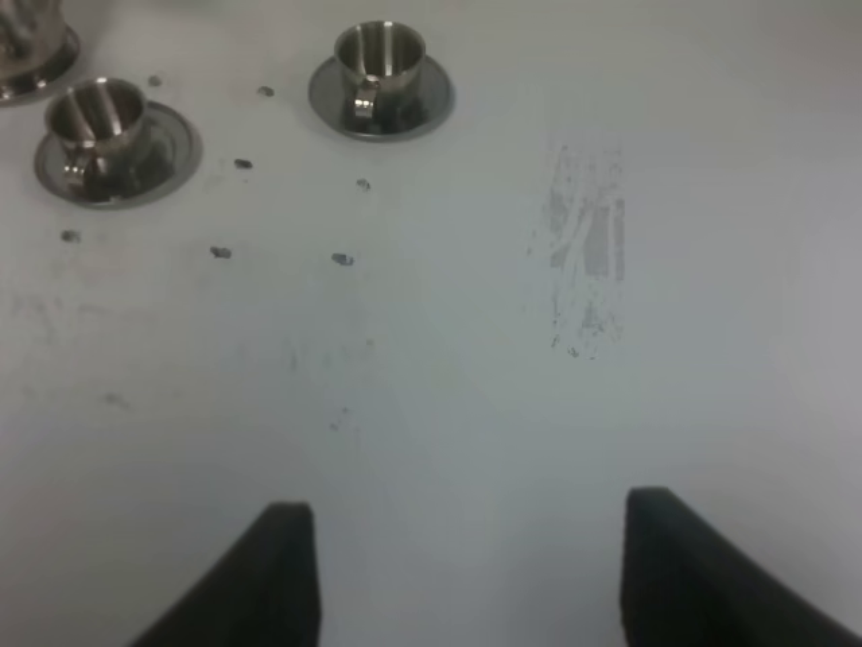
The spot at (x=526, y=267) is 0.0 in above the tabletop.
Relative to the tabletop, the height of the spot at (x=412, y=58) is 1.1 in.
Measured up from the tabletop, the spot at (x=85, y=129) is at 1.2 in.
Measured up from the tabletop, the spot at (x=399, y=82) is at 1.3 in.
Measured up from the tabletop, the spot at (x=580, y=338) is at 0.0 in.
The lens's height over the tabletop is 14.6 in.
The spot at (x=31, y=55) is 1.5 in above the tabletop.
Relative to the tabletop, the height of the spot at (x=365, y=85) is 1.2 in.
